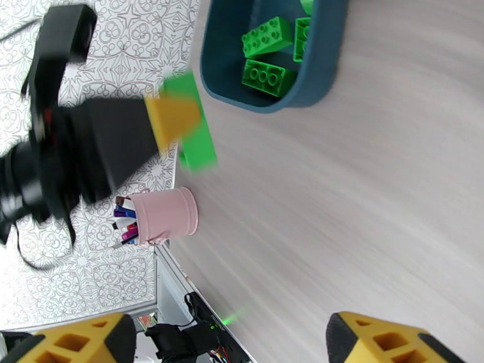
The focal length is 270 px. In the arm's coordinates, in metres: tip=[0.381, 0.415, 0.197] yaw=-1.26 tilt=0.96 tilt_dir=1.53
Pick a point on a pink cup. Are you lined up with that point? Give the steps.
Pink cup: at (167, 213)
Spot straight below the gripper: (405, 229)
Offset right in the picture: about -0.354 m
Offset up in the picture: about -0.046 m (as if seen from straight overhead; perspective puts the point's pixel above the landing spot)
Picture right, in the arm's axes = (cos(yaw), sin(yaw)) = (cos(-1.26), sin(-1.26)) = (0.306, -0.952)
Picture up, in the arm's axes = (-sin(yaw), cos(yaw)) = (0.952, 0.306)
Move = offset right * picture right + offset up * picture up = -0.354 * (0.306, -0.952) + (-0.046) * (0.952, 0.306) = (-0.152, 0.323) m
Goal = tip + move = (0.381, 0.415) + (-0.152, 0.323) = (0.229, 0.738) m
Distance to move = sqrt((-0.152)^2 + 0.323^2) = 0.357 m
Lined up (within 0.02 m)? 0.357 >= 0.02, so no
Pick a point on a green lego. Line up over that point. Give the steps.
Green lego: at (272, 35)
Spot straight below the gripper: (405, 229)
Offset right in the picture: about -0.137 m
Offset up in the picture: about 0.189 m
Picture right, in the arm's axes = (cos(yaw), sin(yaw)) = (cos(-1.26), sin(-1.26)) = (0.306, -0.952)
Picture up, in the arm's axes = (-sin(yaw), cos(yaw)) = (0.952, 0.306)
Move = offset right * picture right + offset up * picture up = -0.137 * (0.306, -0.952) + 0.189 * (0.952, 0.306) = (0.138, 0.188) m
Goal = tip + move = (0.381, 0.415) + (0.138, 0.188) = (0.519, 0.603) m
Distance to move = sqrt(0.138^2 + 0.188^2) = 0.233 m
Already lined up (within 0.02 m)? 0.233 >= 0.02, so no
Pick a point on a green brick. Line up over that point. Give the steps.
Green brick: at (302, 22)
Spot straight below the gripper: (405, 229)
Offset right in the picture: about -0.095 m
Offset up in the picture: about 0.193 m
Picture right, in the arm's axes = (cos(yaw), sin(yaw)) = (cos(-1.26), sin(-1.26)) = (0.306, -0.952)
Picture up, in the arm's axes = (-sin(yaw), cos(yaw)) = (0.952, 0.306)
Move = offset right * picture right + offset up * picture up = -0.095 * (0.306, -0.952) + 0.193 * (0.952, 0.306) = (0.155, 0.149) m
Goal = tip + move = (0.381, 0.415) + (0.155, 0.149) = (0.536, 0.564) m
Distance to move = sqrt(0.155^2 + 0.149^2) = 0.215 m
Already lined up (within 0.02 m)? 0.215 >= 0.02, so no
